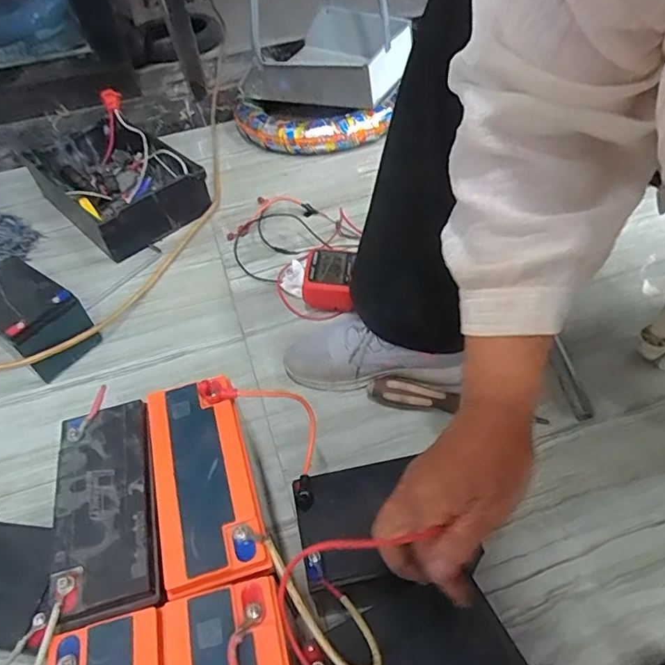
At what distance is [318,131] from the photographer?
1.053 m

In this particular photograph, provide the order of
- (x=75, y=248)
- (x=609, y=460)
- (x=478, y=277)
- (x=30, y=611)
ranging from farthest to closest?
(x=75, y=248) → (x=609, y=460) → (x=30, y=611) → (x=478, y=277)

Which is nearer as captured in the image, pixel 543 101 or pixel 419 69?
pixel 543 101

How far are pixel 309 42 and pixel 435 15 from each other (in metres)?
0.923

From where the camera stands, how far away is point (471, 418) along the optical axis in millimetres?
343

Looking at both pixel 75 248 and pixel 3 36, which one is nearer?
pixel 75 248

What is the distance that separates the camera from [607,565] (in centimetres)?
50.5

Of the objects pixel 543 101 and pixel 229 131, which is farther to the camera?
pixel 229 131

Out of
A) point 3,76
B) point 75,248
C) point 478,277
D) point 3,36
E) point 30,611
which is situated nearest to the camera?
point 478,277

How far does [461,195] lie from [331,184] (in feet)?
2.324

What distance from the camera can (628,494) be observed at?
1.823 ft

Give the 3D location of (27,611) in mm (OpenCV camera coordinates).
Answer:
(-262, 240, 416)

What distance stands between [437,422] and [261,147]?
785mm

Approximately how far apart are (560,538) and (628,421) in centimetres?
18.4

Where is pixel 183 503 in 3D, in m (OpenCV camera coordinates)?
(-0.120, 0.137, 0.395)

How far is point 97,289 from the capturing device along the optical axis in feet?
2.792

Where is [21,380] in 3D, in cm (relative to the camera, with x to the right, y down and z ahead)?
(-44.8, 6.9, 71.2)

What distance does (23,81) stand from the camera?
1284 mm

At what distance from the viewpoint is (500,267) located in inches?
13.35

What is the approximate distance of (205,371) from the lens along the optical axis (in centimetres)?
72.2

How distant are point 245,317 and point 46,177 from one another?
57.6 centimetres

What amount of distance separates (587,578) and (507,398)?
0.292m

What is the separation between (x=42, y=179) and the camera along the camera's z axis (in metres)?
1.015
